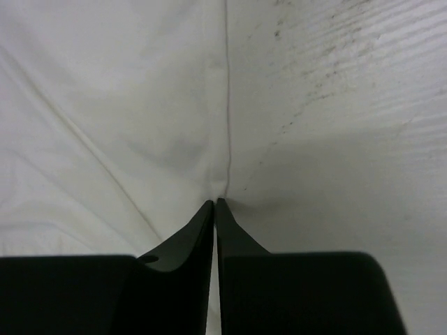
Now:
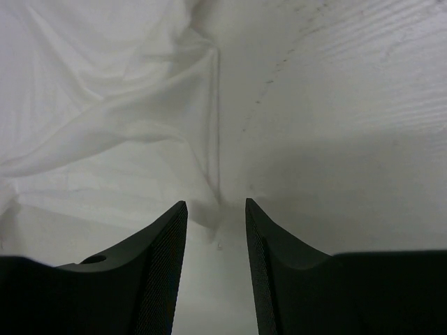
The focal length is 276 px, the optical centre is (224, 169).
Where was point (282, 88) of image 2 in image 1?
[288, 151]
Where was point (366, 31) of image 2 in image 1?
[377, 102]
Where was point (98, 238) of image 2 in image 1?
hidden
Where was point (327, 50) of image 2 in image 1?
[337, 117]
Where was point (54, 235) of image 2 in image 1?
hidden
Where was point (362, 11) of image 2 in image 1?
[373, 83]
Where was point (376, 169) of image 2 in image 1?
[386, 240]
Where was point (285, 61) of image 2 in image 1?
[291, 123]
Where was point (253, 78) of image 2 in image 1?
[256, 137]
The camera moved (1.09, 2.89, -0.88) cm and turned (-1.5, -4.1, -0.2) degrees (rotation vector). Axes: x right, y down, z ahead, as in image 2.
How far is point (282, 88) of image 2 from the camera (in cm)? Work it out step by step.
In image 1: (288, 151)
Lens distortion: small
Without the rotation = (288, 151) rotated by (1.5, 4.1, 0.2) degrees = (309, 144)
Shift in y = 144 - 88 = 56 px
Pixels from centre = 144 - 169 = -25 px
Depth = (focal length · move down - pixels from centre · move ahead) / shift = (276 · 2.89 - (-25) · (-0.88)) / 56 = (797.64 - 22) / 56 = 775.64 / 56 = 13.9 cm
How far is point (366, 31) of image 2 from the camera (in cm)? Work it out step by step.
In image 1: (377, 102)
Lens distortion: small
Without the rotation = (377, 102) rotated by (1.5, 4.1, 0.2) degrees = (405, 92)
Shift in y = 92 - 31 = 61 px
Pixels from centre = 92 - 169 = -77 px
Depth = (focal length · move down - pixels from centre · move ahead) / shift = (276 · 2.89 - (-77) · (-0.88)) / 61 = (797.64 - 67.76) / 61 = 729.88 / 61 = 12.0 cm
